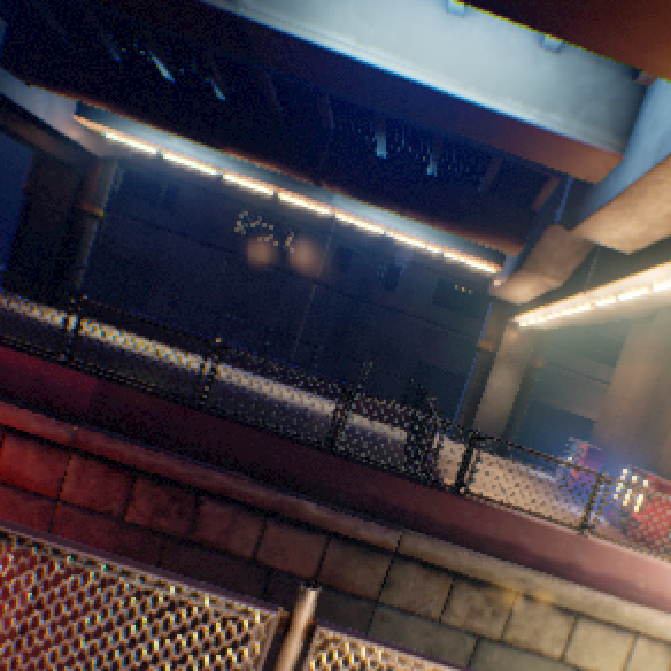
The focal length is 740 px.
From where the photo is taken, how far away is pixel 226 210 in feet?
154

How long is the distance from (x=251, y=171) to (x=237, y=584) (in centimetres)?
2075

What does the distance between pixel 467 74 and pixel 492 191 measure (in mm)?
11328

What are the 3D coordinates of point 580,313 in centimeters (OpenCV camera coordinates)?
(801, -62, 2346)

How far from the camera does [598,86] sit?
44.1ft

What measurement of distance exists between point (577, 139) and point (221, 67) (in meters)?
13.4

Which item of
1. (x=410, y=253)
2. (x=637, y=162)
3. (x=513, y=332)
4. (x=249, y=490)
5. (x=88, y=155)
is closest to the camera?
(x=637, y=162)

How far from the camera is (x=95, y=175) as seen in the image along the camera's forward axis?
36.5 metres

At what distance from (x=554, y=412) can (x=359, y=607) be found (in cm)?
3773

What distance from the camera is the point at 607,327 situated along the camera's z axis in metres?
44.5

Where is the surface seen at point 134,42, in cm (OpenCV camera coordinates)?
(-582, -851, 2474)

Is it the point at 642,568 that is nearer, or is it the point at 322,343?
the point at 642,568

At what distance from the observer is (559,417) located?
157 ft

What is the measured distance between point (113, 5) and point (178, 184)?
1246 inches

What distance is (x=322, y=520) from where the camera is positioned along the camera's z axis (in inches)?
511

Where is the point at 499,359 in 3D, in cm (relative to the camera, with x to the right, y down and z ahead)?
(781, 127, 3401)

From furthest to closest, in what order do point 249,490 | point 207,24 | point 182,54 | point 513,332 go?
point 513,332 > point 182,54 > point 207,24 > point 249,490

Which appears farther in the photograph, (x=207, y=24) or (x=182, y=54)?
(x=182, y=54)

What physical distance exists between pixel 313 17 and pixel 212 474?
26.8 ft

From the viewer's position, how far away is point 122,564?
2456 mm

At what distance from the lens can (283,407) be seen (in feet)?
85.3

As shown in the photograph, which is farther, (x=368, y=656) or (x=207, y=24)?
(x=207, y=24)

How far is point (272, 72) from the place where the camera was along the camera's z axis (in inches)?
863
